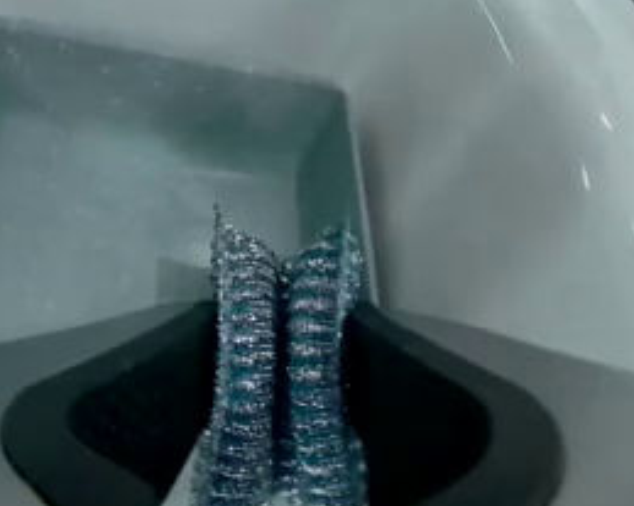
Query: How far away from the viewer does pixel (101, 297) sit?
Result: Pixel (101, 297) sits about 123 mm away.
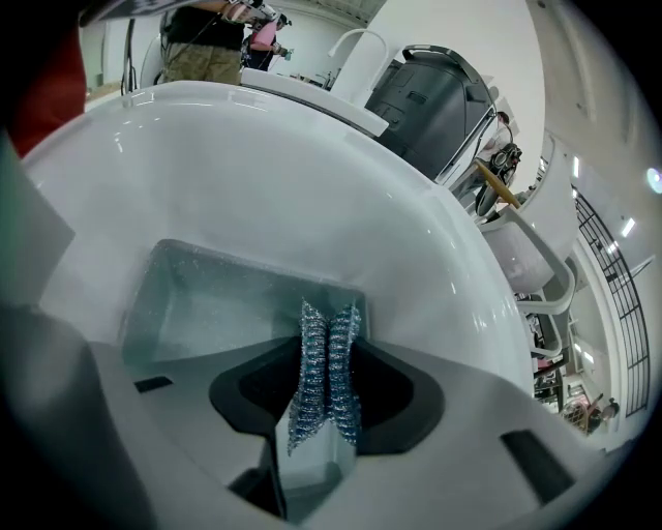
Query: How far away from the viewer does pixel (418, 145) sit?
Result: Pixel (418, 145) sits about 630 mm away.
